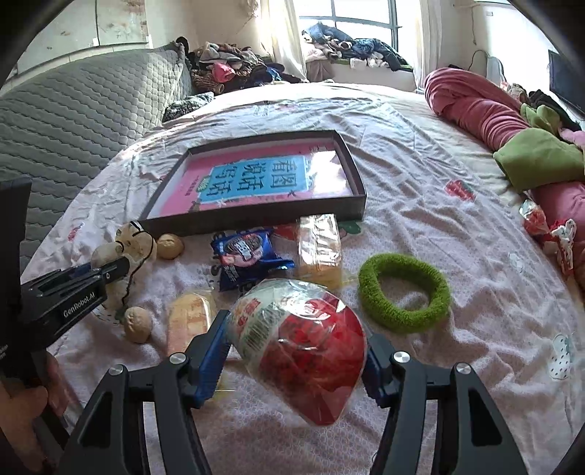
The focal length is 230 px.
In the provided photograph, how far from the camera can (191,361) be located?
0.240ft

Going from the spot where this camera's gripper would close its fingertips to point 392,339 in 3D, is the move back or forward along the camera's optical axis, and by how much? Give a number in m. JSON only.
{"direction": "forward", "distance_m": 0.023}

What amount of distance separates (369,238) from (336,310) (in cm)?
16.6

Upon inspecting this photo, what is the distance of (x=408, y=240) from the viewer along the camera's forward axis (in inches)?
9.04

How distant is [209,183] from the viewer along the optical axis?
0.345 m

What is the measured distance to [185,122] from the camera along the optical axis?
0.647m

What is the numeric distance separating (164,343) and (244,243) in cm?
12.6

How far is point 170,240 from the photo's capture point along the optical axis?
0.786 feet

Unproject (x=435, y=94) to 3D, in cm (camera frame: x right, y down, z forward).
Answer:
(52.0, -57.2, 51.5)

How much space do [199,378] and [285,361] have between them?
3.4cm

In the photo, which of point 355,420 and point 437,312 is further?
point 437,312

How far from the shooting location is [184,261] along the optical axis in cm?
23.6

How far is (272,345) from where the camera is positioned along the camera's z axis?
0.273 ft

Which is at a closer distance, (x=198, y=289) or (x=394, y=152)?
(x=198, y=289)

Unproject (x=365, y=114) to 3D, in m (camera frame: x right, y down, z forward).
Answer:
(0.222, -0.406, 0.535)

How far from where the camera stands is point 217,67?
1.067 meters

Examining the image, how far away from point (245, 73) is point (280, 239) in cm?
158.5

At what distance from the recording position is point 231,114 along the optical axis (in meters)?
0.624

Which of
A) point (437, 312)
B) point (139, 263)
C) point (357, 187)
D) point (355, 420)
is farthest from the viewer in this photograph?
point (357, 187)

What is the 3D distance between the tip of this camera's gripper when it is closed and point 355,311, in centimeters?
7.1

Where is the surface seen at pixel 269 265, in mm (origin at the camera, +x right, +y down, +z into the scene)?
(-18, 11, 203)

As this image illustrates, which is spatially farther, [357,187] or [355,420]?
[357,187]

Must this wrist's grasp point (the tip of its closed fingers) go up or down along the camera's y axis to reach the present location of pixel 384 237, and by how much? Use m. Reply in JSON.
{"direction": "up", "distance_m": 0.055}

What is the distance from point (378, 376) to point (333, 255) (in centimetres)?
12.8

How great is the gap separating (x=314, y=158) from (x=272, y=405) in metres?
0.359

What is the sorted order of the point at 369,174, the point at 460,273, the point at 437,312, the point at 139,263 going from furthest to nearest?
the point at 369,174
the point at 139,263
the point at 460,273
the point at 437,312

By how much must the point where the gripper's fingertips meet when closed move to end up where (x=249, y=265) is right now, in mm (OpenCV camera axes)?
(-38, -26, 73)
